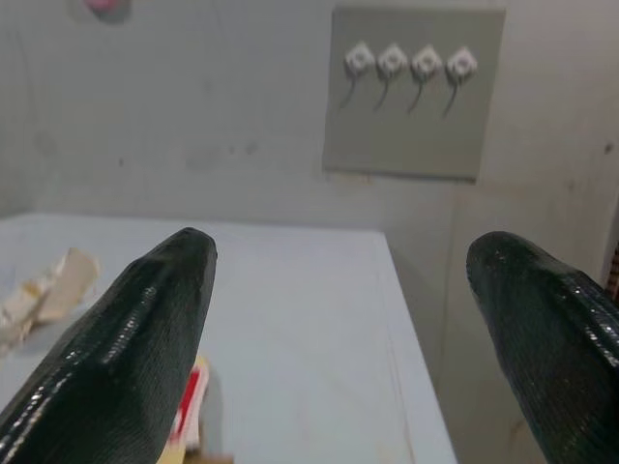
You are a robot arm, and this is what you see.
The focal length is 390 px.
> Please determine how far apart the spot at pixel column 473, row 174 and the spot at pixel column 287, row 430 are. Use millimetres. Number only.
648
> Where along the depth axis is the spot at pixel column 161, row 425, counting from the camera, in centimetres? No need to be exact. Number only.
7
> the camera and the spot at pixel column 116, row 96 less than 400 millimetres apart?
no
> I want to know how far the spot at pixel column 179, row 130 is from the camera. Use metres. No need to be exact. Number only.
0.83
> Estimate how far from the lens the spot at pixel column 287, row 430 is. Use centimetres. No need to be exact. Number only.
26
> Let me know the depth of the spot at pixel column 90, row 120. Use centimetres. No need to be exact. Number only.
85
